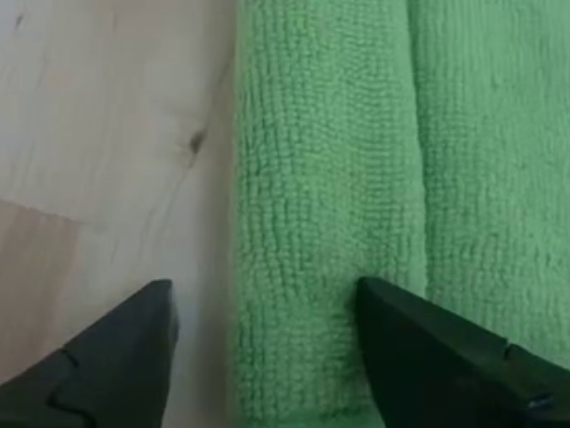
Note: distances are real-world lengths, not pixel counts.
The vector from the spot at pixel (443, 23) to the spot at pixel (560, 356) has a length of 3.1 inches.
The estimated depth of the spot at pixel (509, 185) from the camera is 5.0 inches.
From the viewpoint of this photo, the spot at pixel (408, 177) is 4.6 inches away.
